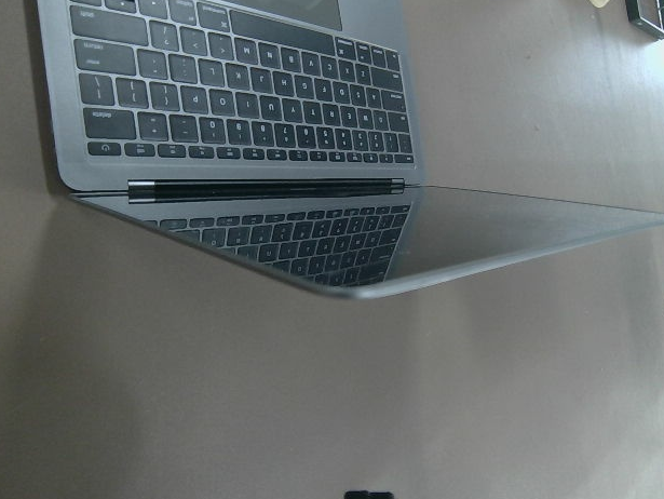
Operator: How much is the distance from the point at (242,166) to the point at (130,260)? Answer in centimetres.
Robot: 9.3 centimetres
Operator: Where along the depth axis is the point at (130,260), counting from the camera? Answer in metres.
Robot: 0.282 metres
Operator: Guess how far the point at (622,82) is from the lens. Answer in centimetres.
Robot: 89.3 centimetres
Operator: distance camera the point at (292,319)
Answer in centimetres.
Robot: 35.2 centimetres
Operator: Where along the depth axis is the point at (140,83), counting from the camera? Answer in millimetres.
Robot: 287 millimetres
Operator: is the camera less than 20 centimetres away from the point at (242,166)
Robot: no
